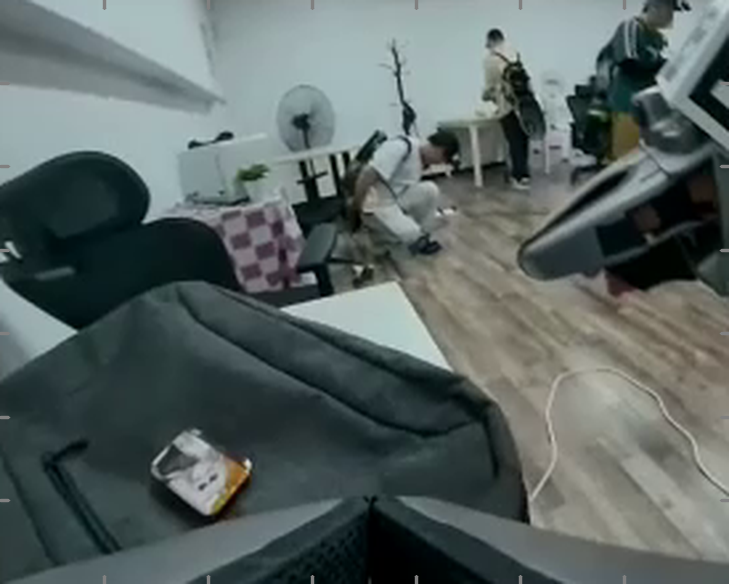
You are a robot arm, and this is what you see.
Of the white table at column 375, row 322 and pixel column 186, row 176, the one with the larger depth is pixel column 186, row 176.
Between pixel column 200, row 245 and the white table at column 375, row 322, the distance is 0.307 metres.
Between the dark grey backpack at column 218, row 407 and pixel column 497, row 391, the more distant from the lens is pixel column 497, row 391.
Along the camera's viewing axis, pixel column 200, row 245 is 0.587 metres out.
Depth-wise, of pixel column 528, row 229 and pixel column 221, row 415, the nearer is pixel column 221, row 415.
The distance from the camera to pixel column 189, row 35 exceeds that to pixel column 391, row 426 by 2.418 metres.
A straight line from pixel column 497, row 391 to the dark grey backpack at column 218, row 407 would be 1.294 metres long.
